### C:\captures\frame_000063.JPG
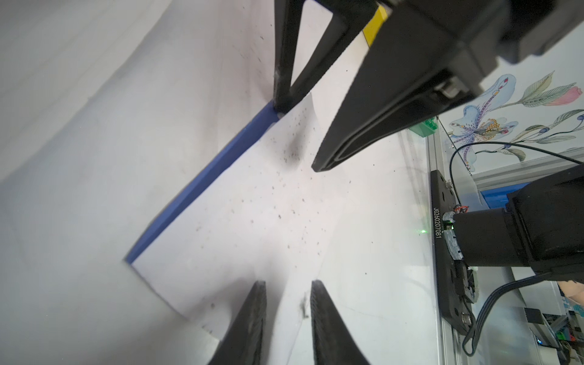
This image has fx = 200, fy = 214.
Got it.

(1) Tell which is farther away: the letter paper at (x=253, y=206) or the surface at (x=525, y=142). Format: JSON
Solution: {"result": "surface at (x=525, y=142)"}
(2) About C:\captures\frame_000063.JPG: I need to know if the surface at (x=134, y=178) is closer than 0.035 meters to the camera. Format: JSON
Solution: {"result": false}
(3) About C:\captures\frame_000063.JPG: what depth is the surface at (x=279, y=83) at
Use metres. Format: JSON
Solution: {"result_m": 0.114}
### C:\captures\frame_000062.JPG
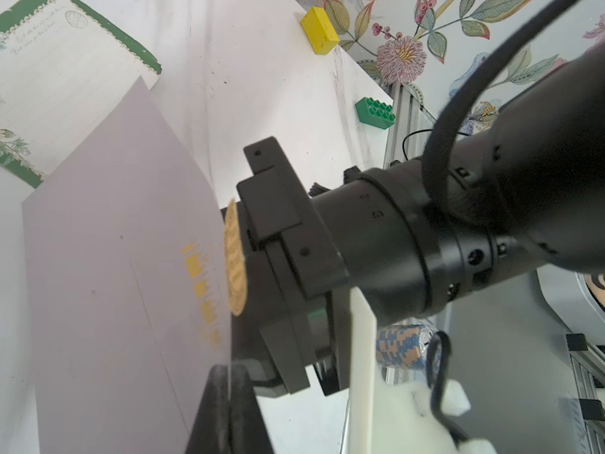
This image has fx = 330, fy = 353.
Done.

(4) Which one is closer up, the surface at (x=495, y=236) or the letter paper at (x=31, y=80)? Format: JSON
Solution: {"result": "surface at (x=495, y=236)"}
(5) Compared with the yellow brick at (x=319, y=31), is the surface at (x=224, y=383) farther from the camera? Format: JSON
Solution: {"result": false}
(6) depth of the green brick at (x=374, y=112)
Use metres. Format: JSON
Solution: {"result_m": 0.532}
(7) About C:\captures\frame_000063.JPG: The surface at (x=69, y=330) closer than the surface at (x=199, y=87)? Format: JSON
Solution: {"result": true}
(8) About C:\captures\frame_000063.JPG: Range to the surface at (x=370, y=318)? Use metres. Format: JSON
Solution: {"result_m": 0.145}
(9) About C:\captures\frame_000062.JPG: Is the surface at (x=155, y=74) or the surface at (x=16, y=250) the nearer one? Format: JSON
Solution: {"result": "surface at (x=16, y=250)"}
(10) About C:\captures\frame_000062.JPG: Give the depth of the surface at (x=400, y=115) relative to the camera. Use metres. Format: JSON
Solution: {"result_m": 0.631}
